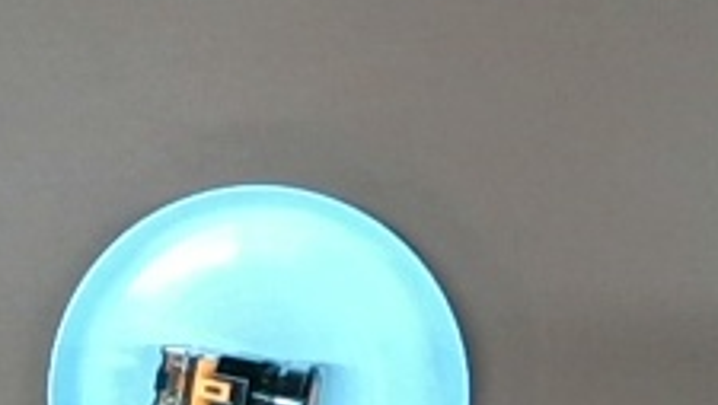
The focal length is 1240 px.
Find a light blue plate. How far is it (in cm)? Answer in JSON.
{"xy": [276, 272], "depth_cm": 55.7}
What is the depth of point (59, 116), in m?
0.564
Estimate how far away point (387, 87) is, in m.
0.564
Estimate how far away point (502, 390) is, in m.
0.563
